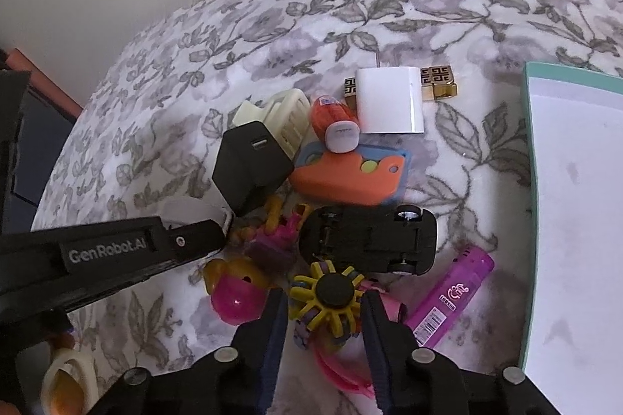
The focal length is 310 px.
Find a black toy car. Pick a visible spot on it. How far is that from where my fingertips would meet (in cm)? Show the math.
Where the fingertips would meet: at (323, 301), depth ≈ 12.9 cm
Black toy car: at (371, 239), depth ≈ 15.3 cm
Ahead = object depth - fingertip depth = 15.3 - 12.9 = 2.4 cm
Right of the fingertips ≈ 2.5 cm
Down from the fingertips ≈ -2.5 cm
Straight-line distance = √(ahead² + right² + down²) = √(2.4² + 2.5² + (-2.5)²) = 4.3 cm
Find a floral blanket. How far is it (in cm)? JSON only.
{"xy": [141, 145], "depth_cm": 31.9}
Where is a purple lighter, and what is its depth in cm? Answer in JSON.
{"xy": [446, 300], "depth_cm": 13.5}
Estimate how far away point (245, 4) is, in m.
0.374
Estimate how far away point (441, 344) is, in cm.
14.3
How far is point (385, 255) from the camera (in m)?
0.150
